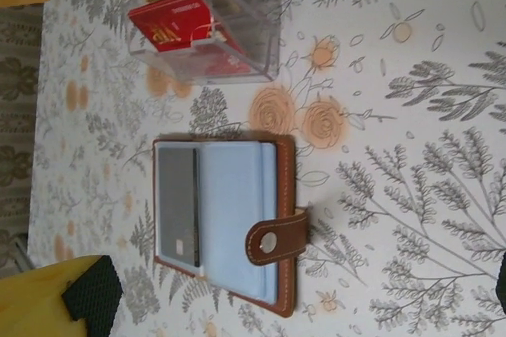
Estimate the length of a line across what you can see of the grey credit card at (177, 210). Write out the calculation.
Physical size ≈ 8.5 cm
Edges: (176, 148), (178, 260)
Size in pixels = √((178 - 176)² + (260 - 148)²) = 112 px
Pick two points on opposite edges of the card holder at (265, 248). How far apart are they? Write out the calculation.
Physical size ≈ 9.6 cm
Edges: (229, 141), (231, 291)
Size in pixels = √((231 - 229)² + (291 - 141)²) = 150 px
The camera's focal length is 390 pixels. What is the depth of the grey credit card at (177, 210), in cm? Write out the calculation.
Distance from the camera = focal length × physical size / size in pixels = 390 × 8.5 / 112 = 29.6 cm
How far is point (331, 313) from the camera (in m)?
0.21
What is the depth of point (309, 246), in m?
0.22
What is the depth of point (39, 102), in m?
0.57
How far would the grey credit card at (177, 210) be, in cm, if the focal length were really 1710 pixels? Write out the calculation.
Distance from the camera = focal length × physical size / size in pixels = 1710 × 8.5 / 112 = 129.8 cm
